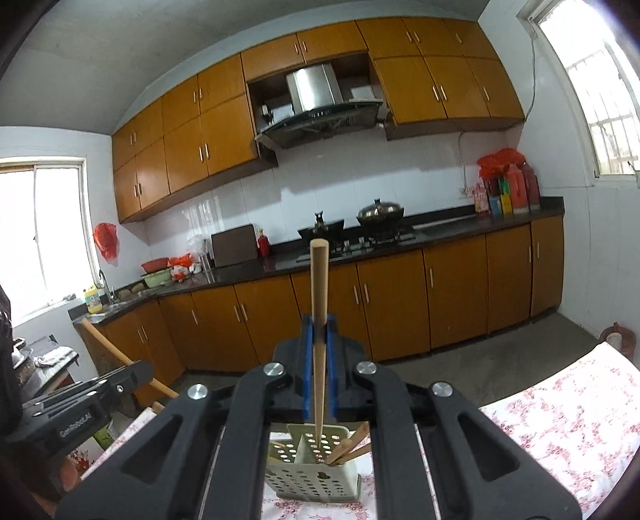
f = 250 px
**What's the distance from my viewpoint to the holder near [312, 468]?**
19 cm.

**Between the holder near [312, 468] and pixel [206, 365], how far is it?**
178 cm.

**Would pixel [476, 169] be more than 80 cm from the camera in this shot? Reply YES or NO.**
YES.

